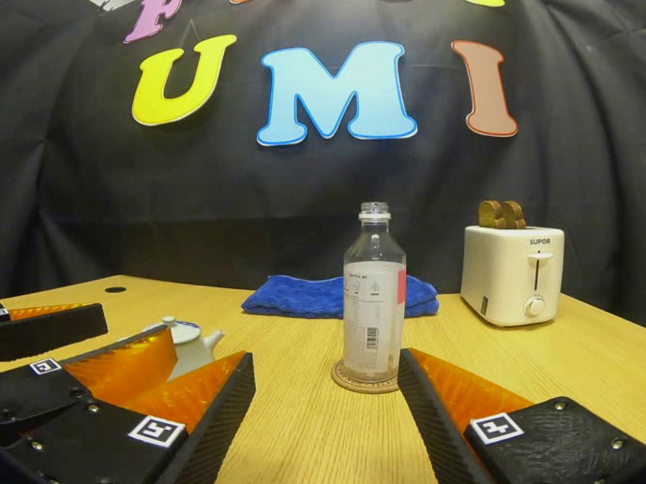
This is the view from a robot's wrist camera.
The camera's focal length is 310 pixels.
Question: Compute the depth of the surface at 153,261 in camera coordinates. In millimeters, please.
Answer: From the lens, the surface at 153,261 is about 737 mm away.

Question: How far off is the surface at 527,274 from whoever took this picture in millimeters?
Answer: The camera depth at the surface at 527,274 is 367 mm.

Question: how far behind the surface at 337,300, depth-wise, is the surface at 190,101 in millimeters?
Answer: In this image, the surface at 190,101 is behind the surface at 337,300 by roughly 109 mm.

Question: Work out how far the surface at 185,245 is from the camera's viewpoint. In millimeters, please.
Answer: From the look of it, the surface at 185,245 is 716 mm from the camera.

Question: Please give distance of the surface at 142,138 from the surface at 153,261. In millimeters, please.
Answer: Between the surface at 142,138 and the surface at 153,261, the distance is 403 mm.

